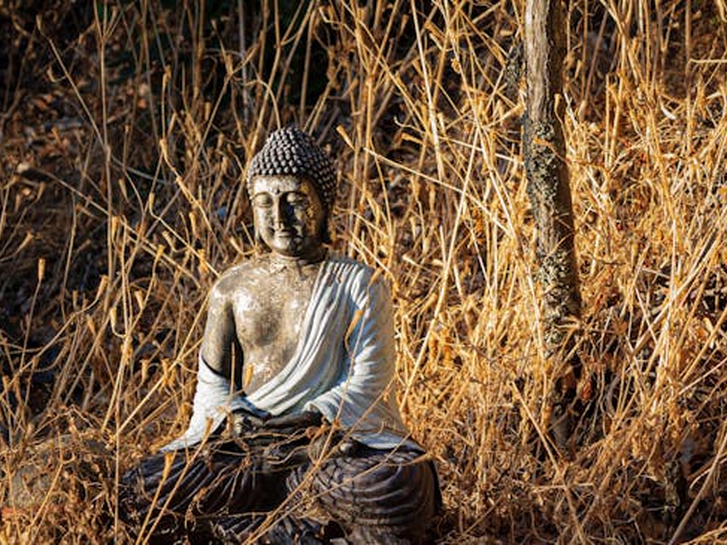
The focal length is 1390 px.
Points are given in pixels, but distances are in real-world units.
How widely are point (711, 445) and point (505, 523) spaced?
812mm

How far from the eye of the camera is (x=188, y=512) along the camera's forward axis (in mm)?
3232

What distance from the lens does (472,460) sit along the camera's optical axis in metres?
3.99

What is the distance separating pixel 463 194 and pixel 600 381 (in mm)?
783

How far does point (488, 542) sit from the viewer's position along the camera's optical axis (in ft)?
11.9

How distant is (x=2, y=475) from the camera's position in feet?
12.9

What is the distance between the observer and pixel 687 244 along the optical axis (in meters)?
3.89

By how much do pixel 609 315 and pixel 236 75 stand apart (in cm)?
225

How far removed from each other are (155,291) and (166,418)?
922 mm

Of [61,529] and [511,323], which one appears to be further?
[511,323]

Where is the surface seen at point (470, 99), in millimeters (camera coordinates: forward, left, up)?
(4084, -314, 507)

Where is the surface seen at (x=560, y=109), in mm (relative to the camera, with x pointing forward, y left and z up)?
(4429, -624, 515)

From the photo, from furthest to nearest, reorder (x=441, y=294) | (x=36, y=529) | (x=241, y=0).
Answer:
1. (x=241, y=0)
2. (x=441, y=294)
3. (x=36, y=529)

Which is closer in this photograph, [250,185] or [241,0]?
[250,185]

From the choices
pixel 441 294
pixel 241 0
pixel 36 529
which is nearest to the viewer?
pixel 36 529

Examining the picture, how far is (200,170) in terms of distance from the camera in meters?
5.39

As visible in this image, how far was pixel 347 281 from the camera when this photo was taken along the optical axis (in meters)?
3.48

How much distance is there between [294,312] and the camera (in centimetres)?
348

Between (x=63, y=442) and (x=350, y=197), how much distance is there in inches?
74.3

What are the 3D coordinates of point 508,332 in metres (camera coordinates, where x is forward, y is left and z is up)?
(4.37, -0.45, -0.19)

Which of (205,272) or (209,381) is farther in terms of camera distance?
(205,272)

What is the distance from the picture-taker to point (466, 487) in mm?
3965

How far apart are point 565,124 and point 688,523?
1.46 meters
